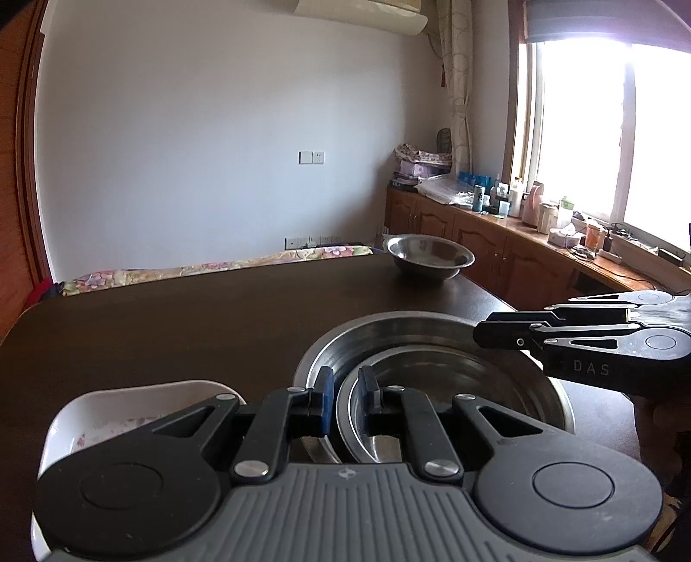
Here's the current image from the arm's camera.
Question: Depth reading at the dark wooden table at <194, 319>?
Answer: About 0.317m

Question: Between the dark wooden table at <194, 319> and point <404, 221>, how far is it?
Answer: About 1.865m

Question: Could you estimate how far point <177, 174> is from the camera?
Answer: About 1.615m

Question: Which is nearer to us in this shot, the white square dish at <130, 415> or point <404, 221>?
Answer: The white square dish at <130, 415>

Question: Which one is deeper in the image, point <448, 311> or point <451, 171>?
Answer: Point <451, 171>

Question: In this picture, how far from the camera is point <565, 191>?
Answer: About 1.397m

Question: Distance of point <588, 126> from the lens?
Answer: About 1.145m

